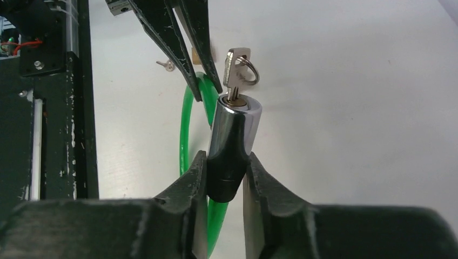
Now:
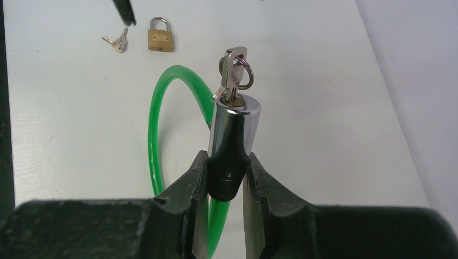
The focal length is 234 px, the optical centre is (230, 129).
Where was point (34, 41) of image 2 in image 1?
[109, 74]
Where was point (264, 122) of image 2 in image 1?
[312, 113]
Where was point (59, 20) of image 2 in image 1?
[125, 55]
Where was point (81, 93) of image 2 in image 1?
[142, 108]
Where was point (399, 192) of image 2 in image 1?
out of view
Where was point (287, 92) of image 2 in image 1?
[336, 80]
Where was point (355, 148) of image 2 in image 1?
[439, 132]
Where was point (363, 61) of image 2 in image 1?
[436, 30]
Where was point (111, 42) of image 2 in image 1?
[163, 64]
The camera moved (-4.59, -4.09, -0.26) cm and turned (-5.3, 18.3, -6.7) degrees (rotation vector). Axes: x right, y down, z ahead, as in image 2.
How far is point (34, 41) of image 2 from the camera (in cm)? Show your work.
Same point in image 1: (109, 74)
Lens distortion: small
Without the rotation = (109, 74) rotated by (5.3, -18.3, 6.7) degrees = (-4, 9)
Shift in x = -4 - 34 = -38 px
Pixels from centre = -4 - 230 = -234 px
Depth = (focal length · move right - pixels from centre · move ahead) / shift = (234 · (-4.59) - (-234) · (-0.26)) / (-38) = (-1074.06 - 60.84) / (-38) = -1134.9 / (-38) = 29.9 cm
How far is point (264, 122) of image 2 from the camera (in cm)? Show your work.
Same point in image 1: (312, 113)
Lens distortion: small
Without the rotation = (312, 113) rotated by (5.3, -18.3, 6.7) degrees = (237, 97)
Shift in x = 237 - 264 = -27 px
Pixels from centre = 237 - 230 = 7 px
Depth = (focal length · move right - pixels from centre · move ahead) / shift = (234 · (-4.59) - 7 · (-0.26)) / (-27) = (-1074.06 - (-1.82)) / (-27) = -1072.24 / (-27) = 39.7 cm
